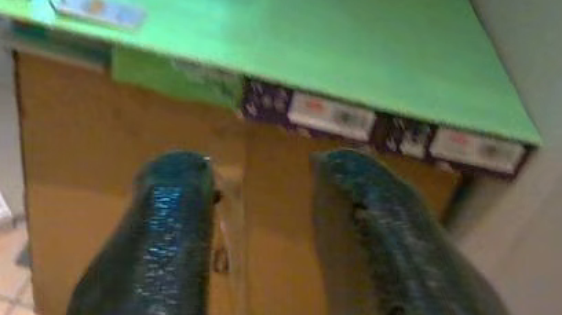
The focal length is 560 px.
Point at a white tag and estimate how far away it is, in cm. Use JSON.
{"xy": [313, 112], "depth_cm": 48.4}
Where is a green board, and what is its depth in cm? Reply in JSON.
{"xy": [380, 35], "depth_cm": 59.8}
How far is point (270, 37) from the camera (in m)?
0.546
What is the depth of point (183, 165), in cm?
8.4
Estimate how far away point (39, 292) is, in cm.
85.3
